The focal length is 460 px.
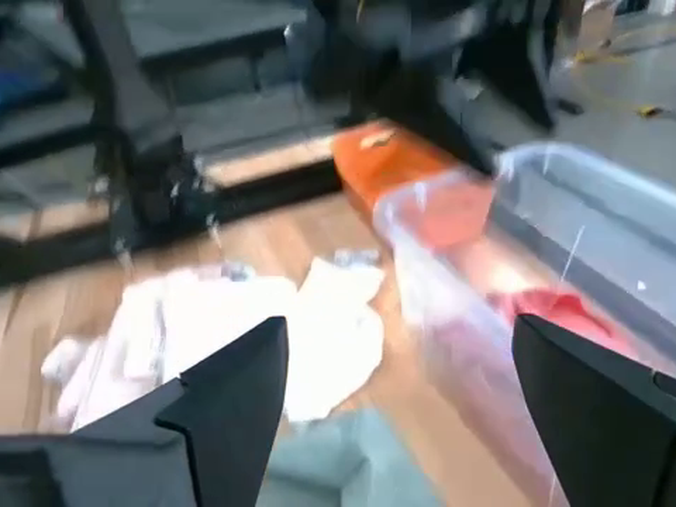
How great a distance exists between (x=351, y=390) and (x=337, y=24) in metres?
0.281

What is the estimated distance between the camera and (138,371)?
0.384 m

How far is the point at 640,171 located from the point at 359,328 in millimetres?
2300

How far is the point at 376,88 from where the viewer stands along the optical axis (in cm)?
22.9

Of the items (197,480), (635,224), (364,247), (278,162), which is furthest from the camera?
(278,162)

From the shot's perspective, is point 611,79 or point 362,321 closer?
point 362,321

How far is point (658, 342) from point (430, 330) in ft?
0.655

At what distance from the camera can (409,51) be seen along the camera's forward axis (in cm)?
20.8

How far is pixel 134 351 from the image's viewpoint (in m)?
0.399

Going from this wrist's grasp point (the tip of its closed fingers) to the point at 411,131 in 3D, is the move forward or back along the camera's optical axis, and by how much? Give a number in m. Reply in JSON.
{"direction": "forward", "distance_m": 0.133}

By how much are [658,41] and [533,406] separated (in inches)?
190.40

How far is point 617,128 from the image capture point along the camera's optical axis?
2.525 m

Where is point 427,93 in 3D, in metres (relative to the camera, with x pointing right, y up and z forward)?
(0.044, 0.079, 0.222)

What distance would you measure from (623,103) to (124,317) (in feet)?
10.743

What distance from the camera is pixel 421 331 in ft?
1.291

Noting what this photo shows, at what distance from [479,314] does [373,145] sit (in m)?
0.416

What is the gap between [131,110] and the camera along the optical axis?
486 millimetres

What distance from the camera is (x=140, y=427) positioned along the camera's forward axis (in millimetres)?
59

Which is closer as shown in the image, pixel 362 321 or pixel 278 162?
pixel 362 321

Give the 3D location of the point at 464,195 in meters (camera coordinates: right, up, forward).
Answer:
(0.103, 0.047, 0.366)

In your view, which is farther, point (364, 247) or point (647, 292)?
point (364, 247)

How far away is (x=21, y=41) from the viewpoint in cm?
111.7

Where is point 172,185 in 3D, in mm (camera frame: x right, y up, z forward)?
(-201, 83, 570)

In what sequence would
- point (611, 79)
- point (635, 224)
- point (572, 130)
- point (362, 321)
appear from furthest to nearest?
1. point (611, 79)
2. point (572, 130)
3. point (362, 321)
4. point (635, 224)

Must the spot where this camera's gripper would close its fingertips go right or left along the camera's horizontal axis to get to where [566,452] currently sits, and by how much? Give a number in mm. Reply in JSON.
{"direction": "right", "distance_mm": 25}

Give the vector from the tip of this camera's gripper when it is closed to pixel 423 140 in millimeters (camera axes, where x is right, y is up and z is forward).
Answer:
(28, 79, 133)

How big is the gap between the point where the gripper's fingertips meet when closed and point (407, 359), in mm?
306
